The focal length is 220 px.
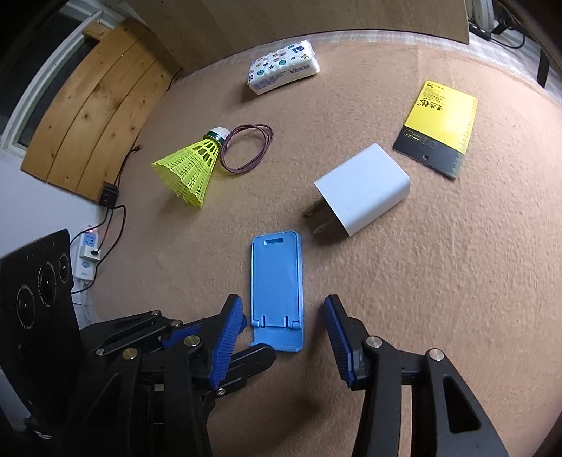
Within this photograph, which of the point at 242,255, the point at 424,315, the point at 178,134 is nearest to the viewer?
the point at 424,315

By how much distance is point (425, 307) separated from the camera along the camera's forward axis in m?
0.10

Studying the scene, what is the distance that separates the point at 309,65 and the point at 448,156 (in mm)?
151

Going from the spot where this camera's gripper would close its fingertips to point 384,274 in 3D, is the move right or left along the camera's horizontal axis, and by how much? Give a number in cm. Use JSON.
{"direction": "right", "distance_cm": 5.8}

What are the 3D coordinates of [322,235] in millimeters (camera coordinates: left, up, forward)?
(-27, 5, 134)

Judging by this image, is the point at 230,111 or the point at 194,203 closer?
the point at 194,203

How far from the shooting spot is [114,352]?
9.3cm

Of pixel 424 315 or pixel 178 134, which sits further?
pixel 178 134

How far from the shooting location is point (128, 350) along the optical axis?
0.06 meters

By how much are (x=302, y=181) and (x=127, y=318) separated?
0.17 meters

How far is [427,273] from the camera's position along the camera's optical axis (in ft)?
0.33

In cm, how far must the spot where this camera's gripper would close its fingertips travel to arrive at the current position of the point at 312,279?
2.3

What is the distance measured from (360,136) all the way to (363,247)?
8.2cm

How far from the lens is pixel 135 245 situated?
0.838ft

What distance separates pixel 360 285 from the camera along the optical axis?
0.12 meters

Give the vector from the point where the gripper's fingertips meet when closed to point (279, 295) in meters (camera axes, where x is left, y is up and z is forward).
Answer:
(0.002, 0.003, 0.005)

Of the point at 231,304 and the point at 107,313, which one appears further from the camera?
the point at 107,313

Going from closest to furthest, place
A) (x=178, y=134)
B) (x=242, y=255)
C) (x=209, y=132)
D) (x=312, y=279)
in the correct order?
(x=312, y=279), (x=242, y=255), (x=209, y=132), (x=178, y=134)

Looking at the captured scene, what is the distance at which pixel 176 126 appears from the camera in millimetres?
284

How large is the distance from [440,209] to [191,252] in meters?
0.20

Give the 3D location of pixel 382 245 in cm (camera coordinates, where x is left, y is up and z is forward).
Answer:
(-5.9, -0.2, 11.6)

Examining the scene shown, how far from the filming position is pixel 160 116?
0.35 metres

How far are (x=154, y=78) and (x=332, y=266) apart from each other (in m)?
0.59

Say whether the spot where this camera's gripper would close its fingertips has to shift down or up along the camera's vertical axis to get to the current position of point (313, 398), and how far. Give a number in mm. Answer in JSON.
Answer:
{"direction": "down", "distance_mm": 63}

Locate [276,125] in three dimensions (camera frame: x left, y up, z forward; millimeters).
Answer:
(3, 106, 176)

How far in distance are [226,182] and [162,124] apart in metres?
0.28

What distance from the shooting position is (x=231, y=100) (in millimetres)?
226
